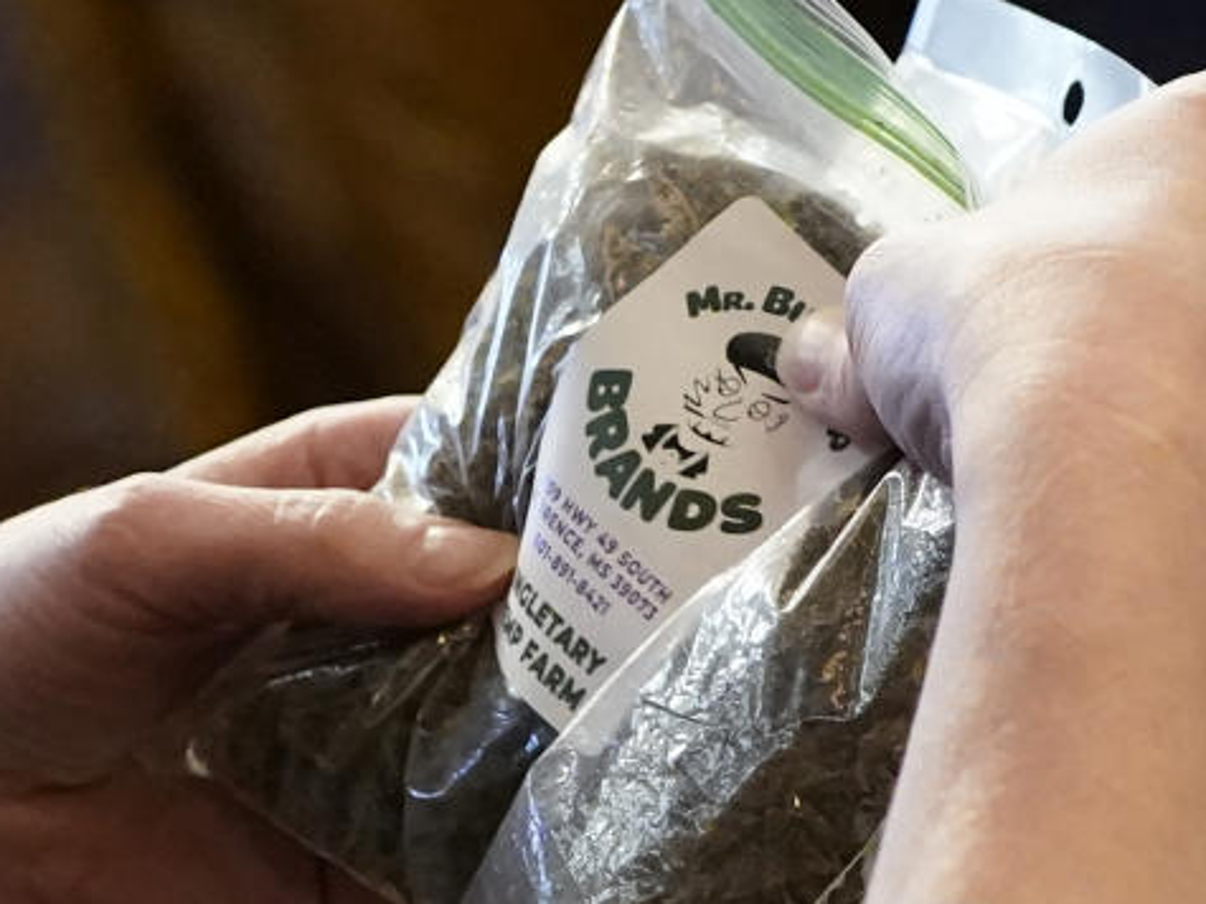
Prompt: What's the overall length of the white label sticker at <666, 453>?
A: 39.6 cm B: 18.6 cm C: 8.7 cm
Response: C

